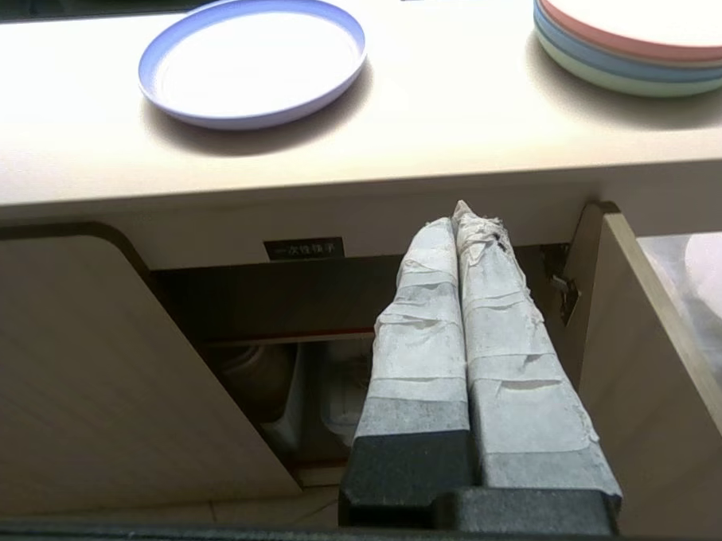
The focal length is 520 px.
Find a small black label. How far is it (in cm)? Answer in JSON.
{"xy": [325, 247], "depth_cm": 45.8}
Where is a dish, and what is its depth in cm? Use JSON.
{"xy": [257, 59], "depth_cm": 47.3}
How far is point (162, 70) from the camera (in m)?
0.457
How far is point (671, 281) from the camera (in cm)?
83.6
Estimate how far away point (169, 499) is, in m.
1.031
